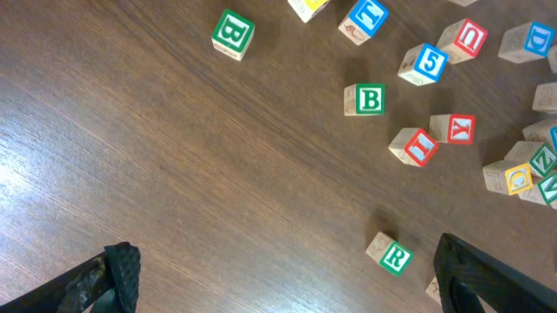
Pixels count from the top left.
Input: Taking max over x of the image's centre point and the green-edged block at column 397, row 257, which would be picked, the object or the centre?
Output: the object
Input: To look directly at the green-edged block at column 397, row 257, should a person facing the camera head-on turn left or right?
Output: left
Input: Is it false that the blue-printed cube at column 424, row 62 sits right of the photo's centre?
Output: no
